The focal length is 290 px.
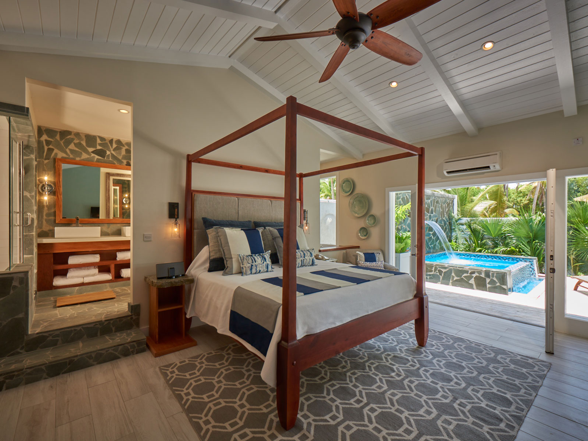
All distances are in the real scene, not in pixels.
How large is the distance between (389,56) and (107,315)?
12.6 feet

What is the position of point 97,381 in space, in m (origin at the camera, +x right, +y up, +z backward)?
(-1.67, -1.36, -2.50)

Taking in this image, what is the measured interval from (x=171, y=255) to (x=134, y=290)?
1.78 ft

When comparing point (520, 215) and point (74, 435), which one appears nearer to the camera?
point (74, 435)

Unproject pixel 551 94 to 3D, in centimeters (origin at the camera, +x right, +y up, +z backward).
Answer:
(307, 151, -350)

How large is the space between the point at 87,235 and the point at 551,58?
6620mm

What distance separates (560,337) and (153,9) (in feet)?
18.5

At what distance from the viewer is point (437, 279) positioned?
6.47 m

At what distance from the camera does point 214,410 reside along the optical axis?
210cm

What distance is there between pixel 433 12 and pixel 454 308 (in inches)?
155

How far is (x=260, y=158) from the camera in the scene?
14.9 ft

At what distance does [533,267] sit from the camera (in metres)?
6.84

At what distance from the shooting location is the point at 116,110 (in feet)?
12.8

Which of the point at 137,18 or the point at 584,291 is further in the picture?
the point at 584,291

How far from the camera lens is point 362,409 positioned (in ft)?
6.94

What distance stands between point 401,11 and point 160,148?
9.57 ft

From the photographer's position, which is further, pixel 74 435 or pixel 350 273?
pixel 350 273

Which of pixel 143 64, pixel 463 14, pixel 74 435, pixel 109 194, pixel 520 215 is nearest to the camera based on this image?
pixel 74 435

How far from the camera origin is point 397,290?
9.59 feet

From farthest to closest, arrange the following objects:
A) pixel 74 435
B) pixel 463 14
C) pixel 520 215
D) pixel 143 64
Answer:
pixel 520 215, pixel 143 64, pixel 463 14, pixel 74 435

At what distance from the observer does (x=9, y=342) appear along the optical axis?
2619mm

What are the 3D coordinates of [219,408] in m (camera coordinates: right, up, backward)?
(-0.54, -1.35, -2.12)

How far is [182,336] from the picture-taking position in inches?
131
